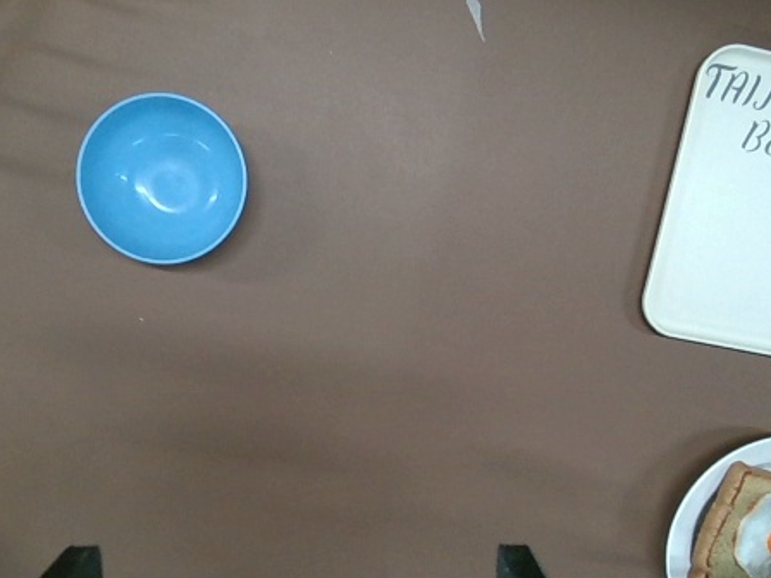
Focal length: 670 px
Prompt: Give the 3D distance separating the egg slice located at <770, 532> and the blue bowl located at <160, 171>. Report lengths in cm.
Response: Just about 63.2 cm.

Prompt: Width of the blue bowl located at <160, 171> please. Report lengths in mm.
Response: Close to 135 mm.

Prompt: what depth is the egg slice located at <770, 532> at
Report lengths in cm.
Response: Looks like 60.2 cm.

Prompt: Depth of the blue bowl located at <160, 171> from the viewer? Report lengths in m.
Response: Close to 0.562 m.

